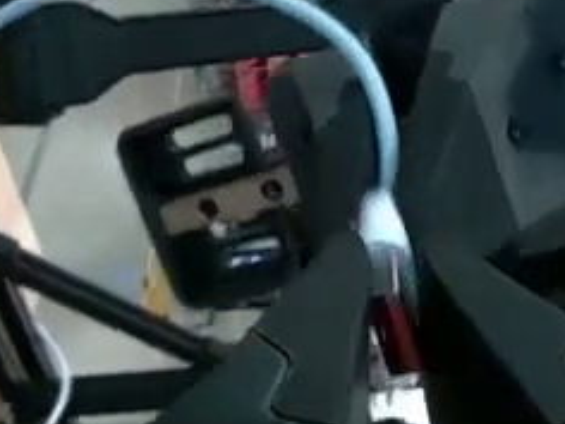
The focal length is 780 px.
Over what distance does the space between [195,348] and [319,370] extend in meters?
0.66

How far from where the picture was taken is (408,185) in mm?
138

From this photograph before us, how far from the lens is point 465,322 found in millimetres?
78

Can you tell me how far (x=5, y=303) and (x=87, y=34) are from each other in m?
0.32

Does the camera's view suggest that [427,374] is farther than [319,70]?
No

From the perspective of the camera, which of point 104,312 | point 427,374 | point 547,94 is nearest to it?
point 427,374

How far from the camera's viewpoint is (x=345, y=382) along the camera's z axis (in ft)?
0.22

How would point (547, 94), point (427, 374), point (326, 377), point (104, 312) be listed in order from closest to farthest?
point (326, 377) < point (427, 374) < point (547, 94) < point (104, 312)

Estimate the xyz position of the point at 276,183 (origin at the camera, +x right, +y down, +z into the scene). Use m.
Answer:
(-0.001, -0.008, 0.216)

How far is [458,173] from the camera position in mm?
141

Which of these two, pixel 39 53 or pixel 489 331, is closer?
pixel 489 331

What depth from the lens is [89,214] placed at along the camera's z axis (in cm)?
373.9

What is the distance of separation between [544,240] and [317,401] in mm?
116

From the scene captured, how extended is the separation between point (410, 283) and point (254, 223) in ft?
0.42

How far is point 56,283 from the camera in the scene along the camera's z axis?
2.121ft

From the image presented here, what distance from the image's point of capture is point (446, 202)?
0.454 ft

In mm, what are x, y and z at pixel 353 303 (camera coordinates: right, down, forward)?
(7, 9, 82)

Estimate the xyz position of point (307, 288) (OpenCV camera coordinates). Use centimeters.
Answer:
(0.3, 0.8, 8.6)

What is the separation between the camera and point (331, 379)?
66 millimetres

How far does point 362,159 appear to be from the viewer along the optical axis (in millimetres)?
148

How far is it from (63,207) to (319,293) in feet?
11.32

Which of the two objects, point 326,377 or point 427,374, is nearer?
point 326,377
